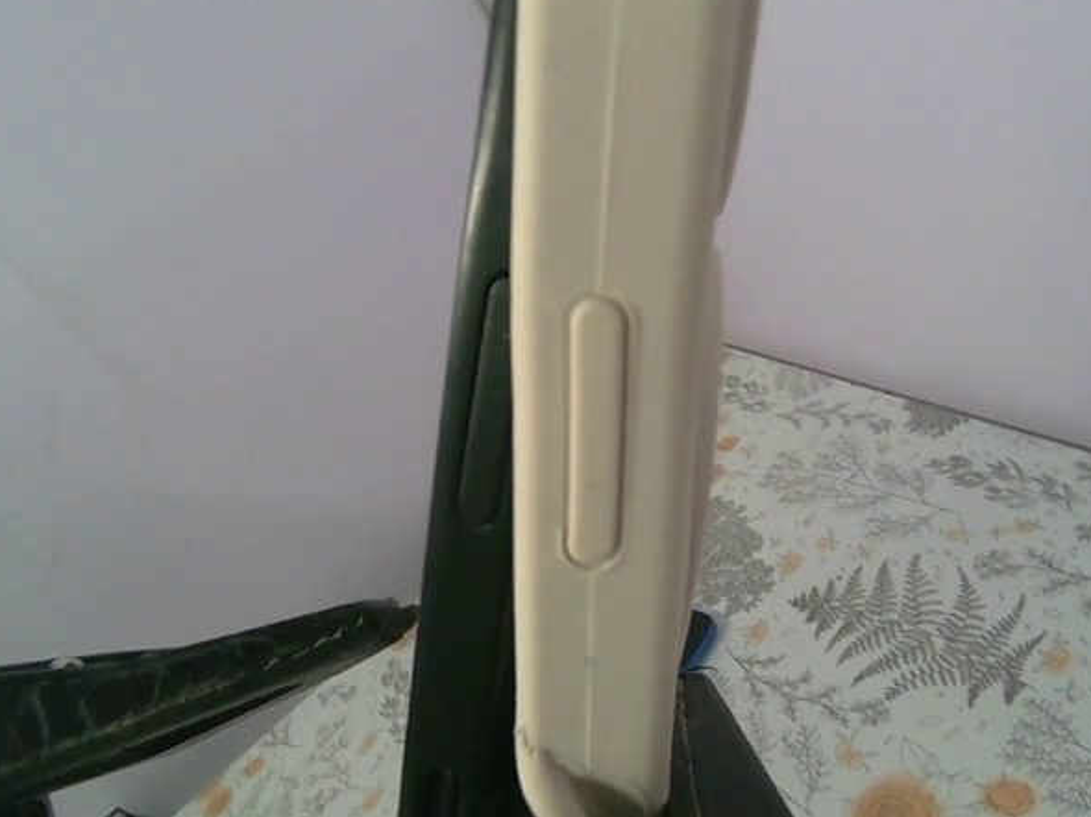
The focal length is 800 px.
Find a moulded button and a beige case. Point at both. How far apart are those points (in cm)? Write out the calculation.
Moulded button: pixel (600, 328), depth ≈ 5.3 cm
Beige case: pixel (633, 56), depth ≈ 4.9 cm
Difference across the image ≈ 1.7 cm
Depth difference = 5.3 - 4.9 = 0.4 cm
Distance = √(difference across the image² + depth difference²) = √(1.7² + 0.4²) = 1.7 cm
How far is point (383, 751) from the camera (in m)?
0.622
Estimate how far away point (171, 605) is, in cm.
70.6
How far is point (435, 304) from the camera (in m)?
0.745
